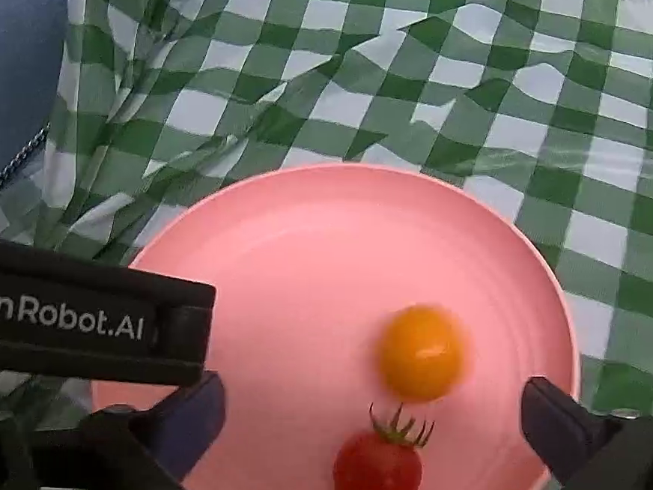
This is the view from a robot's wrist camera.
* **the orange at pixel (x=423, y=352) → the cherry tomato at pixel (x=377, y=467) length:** 4.9 cm.
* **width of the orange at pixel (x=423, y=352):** 3.5 cm.
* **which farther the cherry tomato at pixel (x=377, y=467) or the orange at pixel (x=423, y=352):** The orange.
